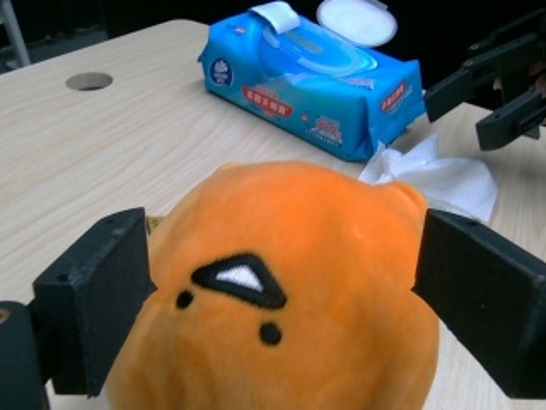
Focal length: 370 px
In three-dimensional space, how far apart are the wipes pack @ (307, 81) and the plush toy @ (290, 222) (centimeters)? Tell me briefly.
The plush toy @ (290, 222) lies at a distance from the wipes pack @ (307, 81) of about 23.2 centimeters.

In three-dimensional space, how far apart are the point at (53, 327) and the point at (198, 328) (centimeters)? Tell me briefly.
The point at (198, 328) lies at a distance from the point at (53, 327) of about 4.1 centimeters.

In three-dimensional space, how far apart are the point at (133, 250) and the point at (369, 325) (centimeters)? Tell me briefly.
The point at (369, 325) lies at a distance from the point at (133, 250) of about 6.9 centimeters.

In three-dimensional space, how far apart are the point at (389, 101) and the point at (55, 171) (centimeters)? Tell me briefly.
The point at (55, 171) lies at a distance from the point at (389, 101) of about 28.2 centimeters.

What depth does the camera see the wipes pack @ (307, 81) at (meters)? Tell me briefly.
The z-distance from the camera to the wipes pack @ (307, 81) is 0.320 meters.

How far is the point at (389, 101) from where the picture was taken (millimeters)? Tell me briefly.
Relative to the camera, the point at (389, 101) sits at a depth of 321 millimeters.

